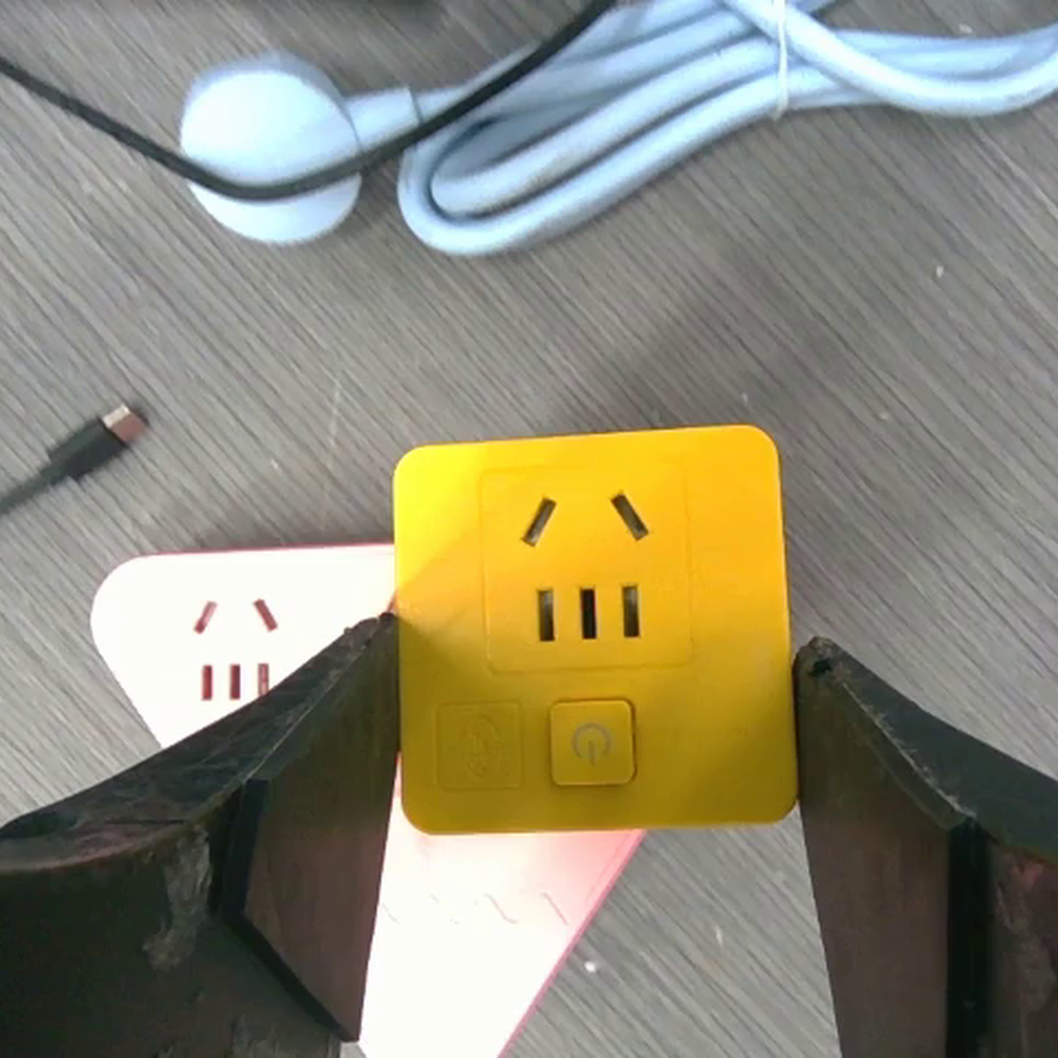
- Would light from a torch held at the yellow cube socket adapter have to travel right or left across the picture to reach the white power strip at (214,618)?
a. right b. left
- b
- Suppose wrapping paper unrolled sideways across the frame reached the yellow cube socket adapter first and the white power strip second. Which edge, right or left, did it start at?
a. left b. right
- b
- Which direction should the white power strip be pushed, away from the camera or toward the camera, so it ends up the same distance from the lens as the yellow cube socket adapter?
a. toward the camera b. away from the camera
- a
